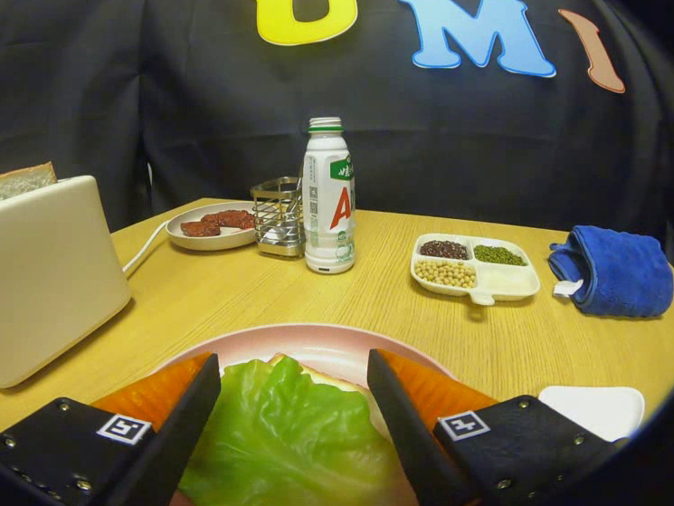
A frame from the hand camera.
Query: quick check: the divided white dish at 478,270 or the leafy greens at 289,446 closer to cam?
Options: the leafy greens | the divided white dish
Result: the leafy greens
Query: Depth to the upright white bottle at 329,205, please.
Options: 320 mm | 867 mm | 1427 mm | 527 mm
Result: 320 mm
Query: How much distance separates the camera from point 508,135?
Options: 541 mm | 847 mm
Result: 541 mm
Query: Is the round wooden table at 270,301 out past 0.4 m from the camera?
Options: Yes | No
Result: No
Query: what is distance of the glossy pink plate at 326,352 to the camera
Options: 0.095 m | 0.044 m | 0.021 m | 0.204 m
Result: 0.204 m
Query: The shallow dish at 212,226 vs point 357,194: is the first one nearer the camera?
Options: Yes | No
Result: Yes
